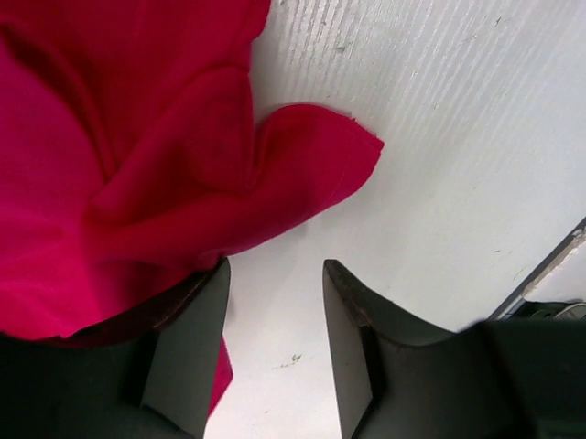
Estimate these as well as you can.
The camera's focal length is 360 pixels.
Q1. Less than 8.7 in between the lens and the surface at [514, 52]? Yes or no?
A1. yes

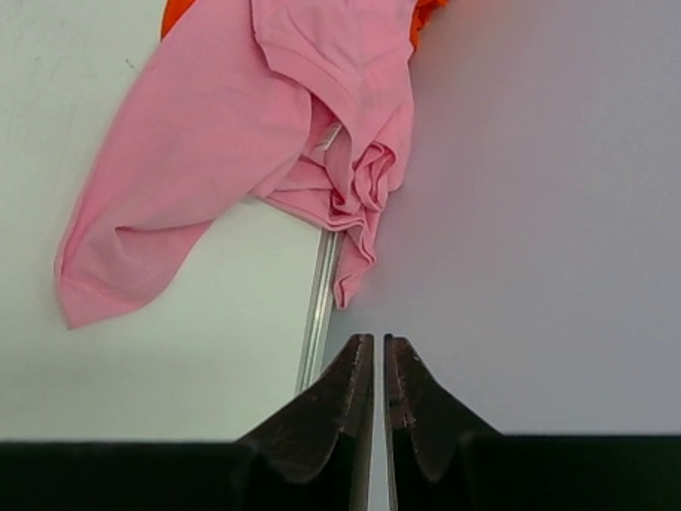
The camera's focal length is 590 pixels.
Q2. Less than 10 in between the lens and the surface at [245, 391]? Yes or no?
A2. no

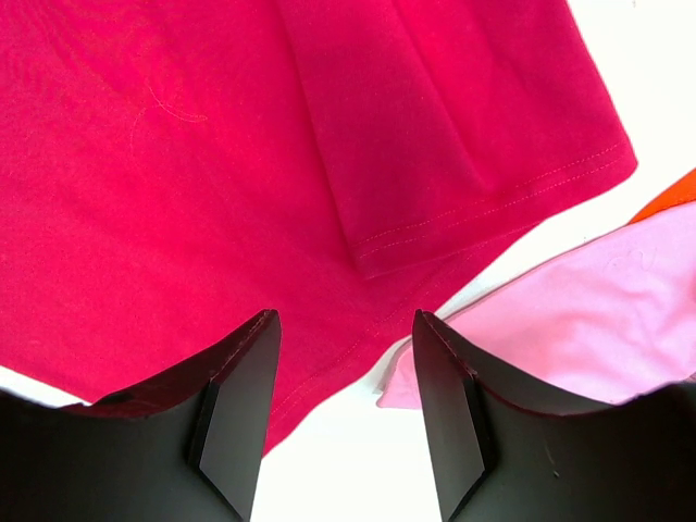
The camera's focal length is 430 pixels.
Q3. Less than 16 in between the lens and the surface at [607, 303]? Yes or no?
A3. yes

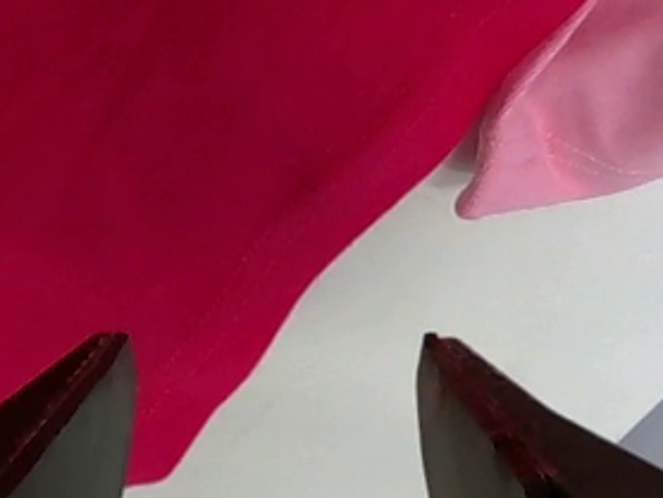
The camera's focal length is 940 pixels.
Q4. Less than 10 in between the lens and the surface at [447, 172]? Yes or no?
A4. yes

